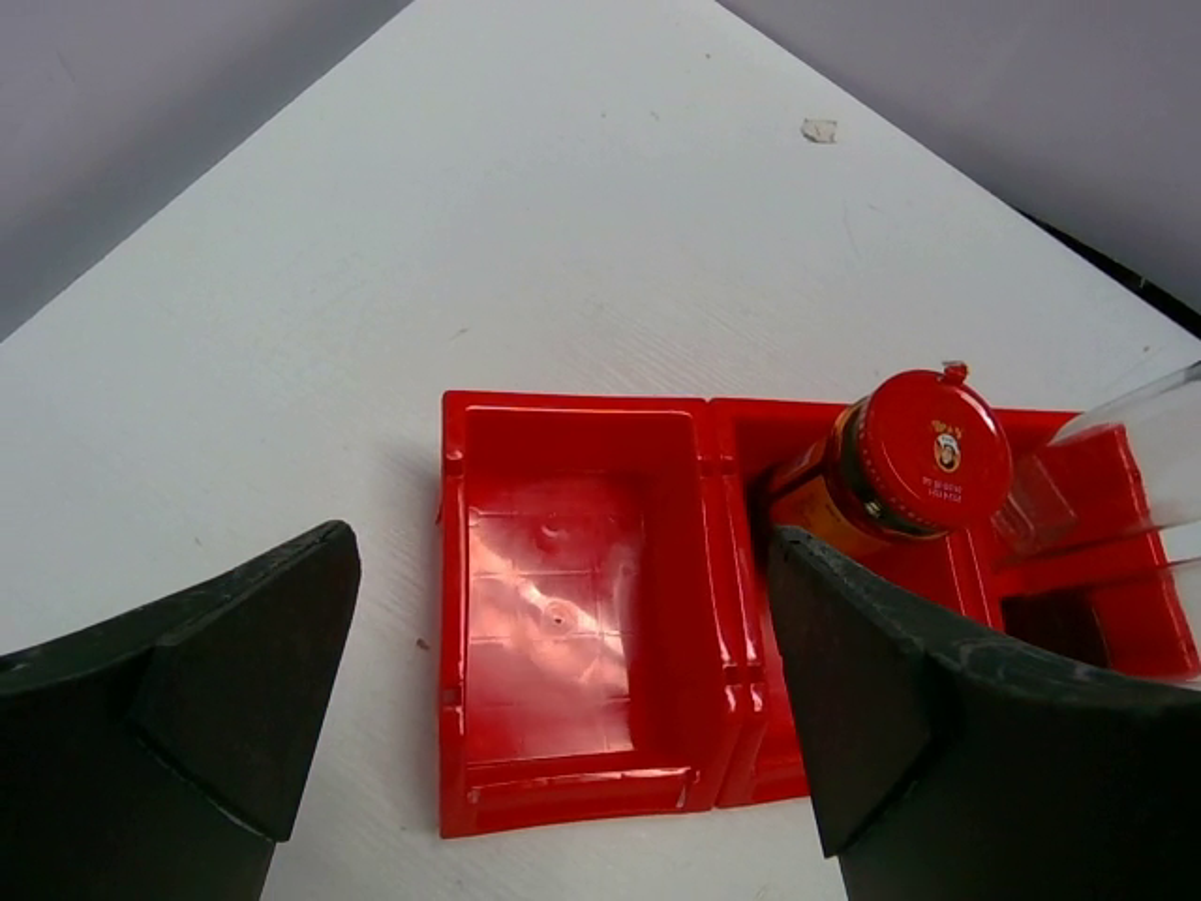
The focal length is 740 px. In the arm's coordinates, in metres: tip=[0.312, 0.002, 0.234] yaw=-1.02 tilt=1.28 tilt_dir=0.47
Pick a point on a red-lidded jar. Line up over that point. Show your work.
Red-lidded jar: pixel (911, 464)
Going straight down, the gripper lands at: (469, 640)
Offset right in the picture ≈ 0.153 m
Offset up in the picture ≈ 0.062 m
Picture right, in the arm's axes = (cos(yaw), sin(yaw)) = (cos(-1.02), sin(-1.02)) = (0.523, -0.852)
Picture up, in the arm's axes = (-sin(yaw), cos(yaw)) = (0.852, 0.523)
Move = offset right * picture right + offset up * picture up = 0.153 * (0.523, -0.852) + 0.062 * (0.852, 0.523) = (0.133, -0.098) m
Target = tip + move = (0.312, 0.002) + (0.133, -0.098) = (0.445, -0.096) m
Distance to move = sqrt(0.133^2 + (-0.098)^2) = 0.165 m
Lined up before moving (within 0.02 m)? 0.165 >= 0.02, so no
